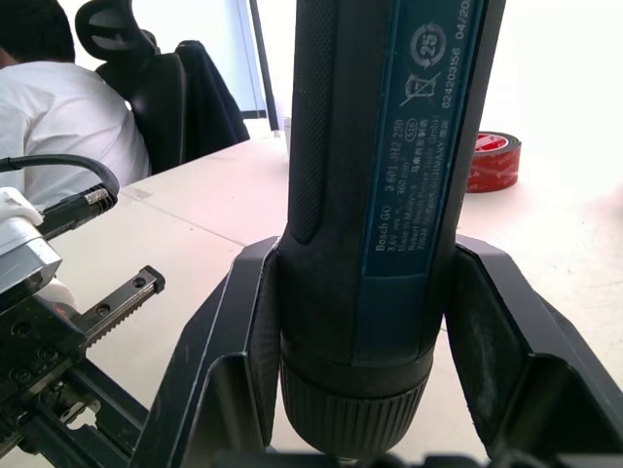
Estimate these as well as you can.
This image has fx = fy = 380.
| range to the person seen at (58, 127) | 82 centimetres |
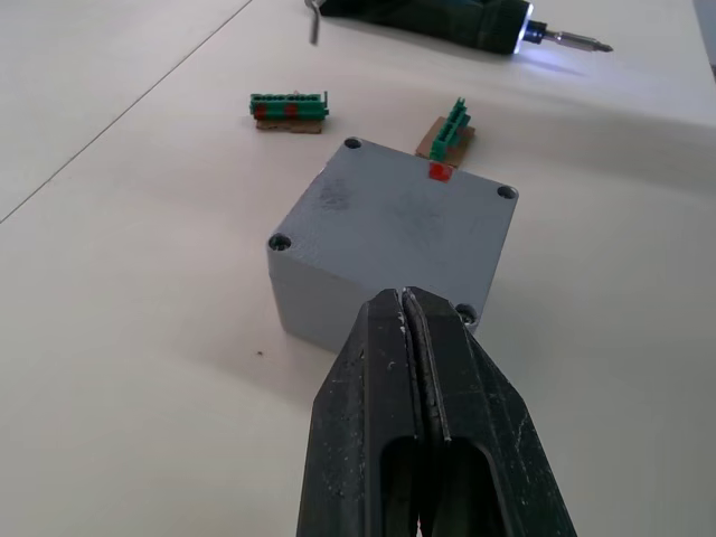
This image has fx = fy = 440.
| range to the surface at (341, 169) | 16 centimetres |
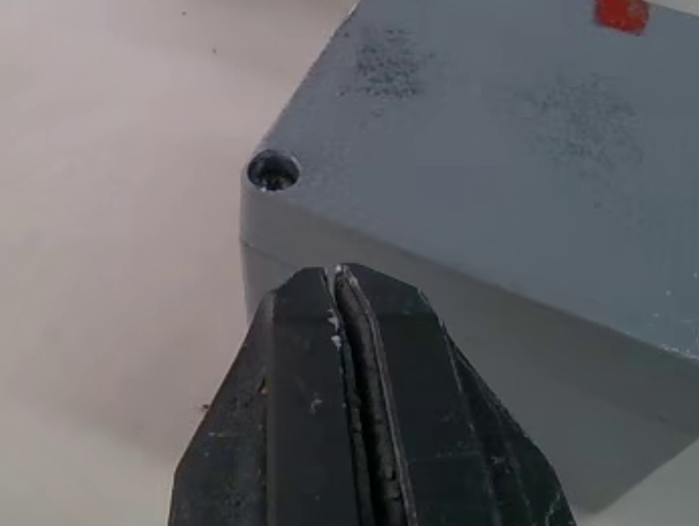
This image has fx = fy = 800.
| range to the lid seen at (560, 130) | 12 centimetres |
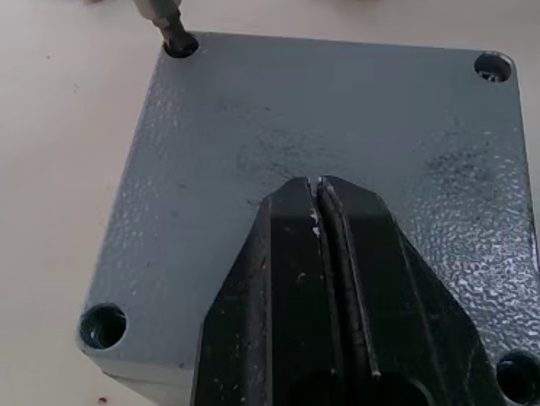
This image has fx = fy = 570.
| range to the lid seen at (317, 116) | 11 centimetres |
